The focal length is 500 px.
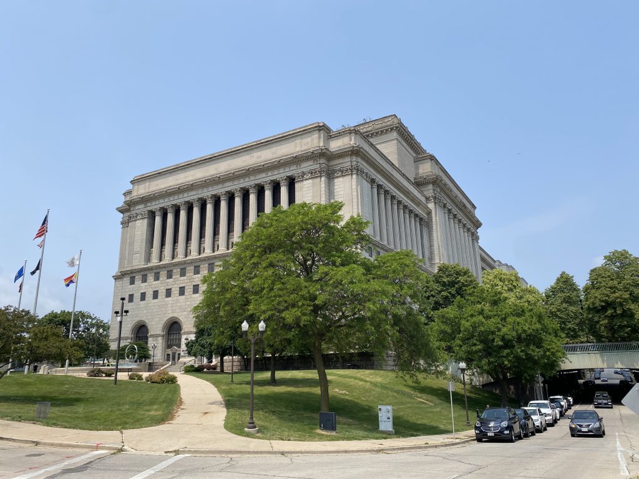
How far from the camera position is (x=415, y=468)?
1564 centimetres

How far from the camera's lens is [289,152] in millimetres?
70938

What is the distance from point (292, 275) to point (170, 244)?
5267 centimetres

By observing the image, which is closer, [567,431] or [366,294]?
[366,294]

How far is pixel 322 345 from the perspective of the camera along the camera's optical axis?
30.9 meters

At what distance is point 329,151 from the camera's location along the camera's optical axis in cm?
6775

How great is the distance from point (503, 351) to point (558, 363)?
48.5ft

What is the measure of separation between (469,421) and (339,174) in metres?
39.5

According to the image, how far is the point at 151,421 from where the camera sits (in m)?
24.2

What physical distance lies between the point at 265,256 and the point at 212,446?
41.3 feet

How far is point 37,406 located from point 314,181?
48.3m

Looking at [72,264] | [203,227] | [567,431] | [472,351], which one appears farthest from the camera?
[203,227]

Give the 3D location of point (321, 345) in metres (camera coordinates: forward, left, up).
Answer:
(28.94, -0.09, -6.17)

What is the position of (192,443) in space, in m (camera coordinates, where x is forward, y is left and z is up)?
(19.45, 4.98, -8.01)

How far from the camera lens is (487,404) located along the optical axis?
4841cm

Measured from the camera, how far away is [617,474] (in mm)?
14547

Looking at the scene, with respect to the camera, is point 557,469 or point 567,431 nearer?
point 557,469

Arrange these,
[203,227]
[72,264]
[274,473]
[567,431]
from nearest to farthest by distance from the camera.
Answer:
[274,473] < [567,431] < [72,264] < [203,227]

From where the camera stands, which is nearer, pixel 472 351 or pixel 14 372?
pixel 472 351

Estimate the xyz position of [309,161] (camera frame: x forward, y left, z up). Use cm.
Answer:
(6844, 133, 1072)

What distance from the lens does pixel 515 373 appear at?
160 ft

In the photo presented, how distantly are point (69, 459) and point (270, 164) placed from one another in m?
57.6

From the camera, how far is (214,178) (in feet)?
247
